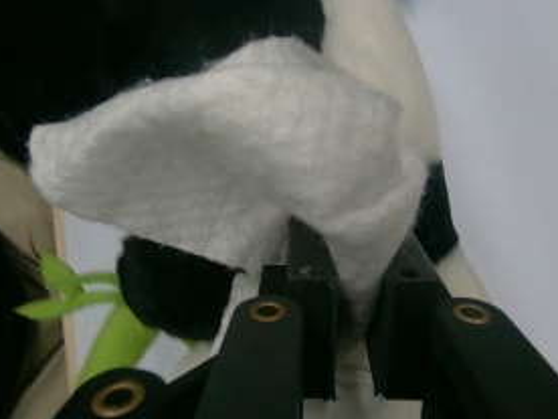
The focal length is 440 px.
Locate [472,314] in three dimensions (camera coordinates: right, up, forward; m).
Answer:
(0.032, -0.017, 0.070)

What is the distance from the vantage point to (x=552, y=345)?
221mm

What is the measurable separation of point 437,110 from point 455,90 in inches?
0.83

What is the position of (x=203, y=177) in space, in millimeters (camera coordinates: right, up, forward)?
(-14, 6, 81)

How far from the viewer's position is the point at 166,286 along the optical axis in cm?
13.9

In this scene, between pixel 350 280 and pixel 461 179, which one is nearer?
pixel 350 280

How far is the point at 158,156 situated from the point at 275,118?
0.022m

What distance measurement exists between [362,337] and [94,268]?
19.8 cm

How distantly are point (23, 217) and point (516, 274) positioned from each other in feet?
1.191

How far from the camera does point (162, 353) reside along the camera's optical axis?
22.6cm

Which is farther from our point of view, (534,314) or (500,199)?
(500,199)

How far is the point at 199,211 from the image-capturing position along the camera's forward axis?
0.089 meters

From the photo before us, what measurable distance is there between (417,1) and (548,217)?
0.588 ft

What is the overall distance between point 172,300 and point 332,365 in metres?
0.078

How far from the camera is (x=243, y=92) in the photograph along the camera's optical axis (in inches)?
2.58

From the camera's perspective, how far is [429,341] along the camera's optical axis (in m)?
0.070

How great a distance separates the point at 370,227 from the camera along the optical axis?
0.241 feet

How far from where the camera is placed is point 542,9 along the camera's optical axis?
0.307m

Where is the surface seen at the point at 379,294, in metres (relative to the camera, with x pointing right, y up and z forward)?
(0.019, -0.016, 0.082)

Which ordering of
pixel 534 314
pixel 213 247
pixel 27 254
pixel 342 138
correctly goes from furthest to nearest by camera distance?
pixel 27 254, pixel 534 314, pixel 213 247, pixel 342 138

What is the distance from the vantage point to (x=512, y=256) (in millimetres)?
240

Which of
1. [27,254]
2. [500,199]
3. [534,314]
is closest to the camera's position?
[534,314]

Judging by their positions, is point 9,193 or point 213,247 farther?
point 9,193
